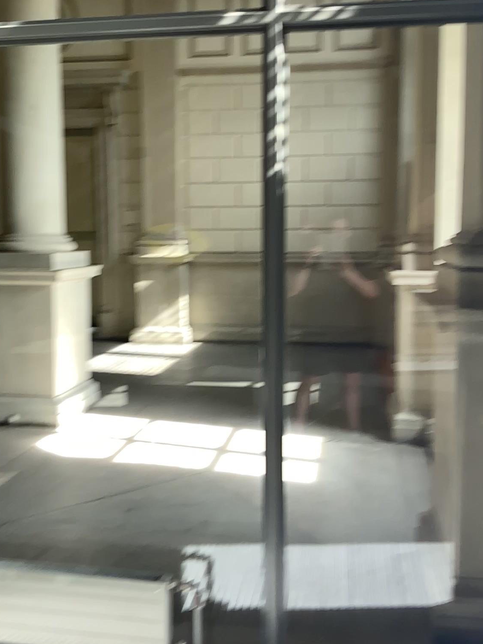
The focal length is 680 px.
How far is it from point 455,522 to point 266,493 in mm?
972

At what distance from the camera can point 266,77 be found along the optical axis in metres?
2.27

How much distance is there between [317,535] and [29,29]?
2744 mm

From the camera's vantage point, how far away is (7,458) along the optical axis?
480 cm

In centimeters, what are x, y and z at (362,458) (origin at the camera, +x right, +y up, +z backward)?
(86, -97, -493)

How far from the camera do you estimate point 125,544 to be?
3.56 meters

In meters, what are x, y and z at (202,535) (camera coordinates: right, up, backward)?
(-0.20, -1.11, -3.63)

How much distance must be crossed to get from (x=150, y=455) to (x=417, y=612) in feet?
7.85

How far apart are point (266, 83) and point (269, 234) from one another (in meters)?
0.51

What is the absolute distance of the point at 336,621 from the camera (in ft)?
9.34

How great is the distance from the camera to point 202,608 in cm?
298

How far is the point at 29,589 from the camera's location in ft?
8.36

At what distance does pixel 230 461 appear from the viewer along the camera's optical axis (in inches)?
187

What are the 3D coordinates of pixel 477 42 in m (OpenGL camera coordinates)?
(1.04, 1.23, -2.92)

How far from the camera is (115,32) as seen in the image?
2330mm

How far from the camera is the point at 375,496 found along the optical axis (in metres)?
4.15
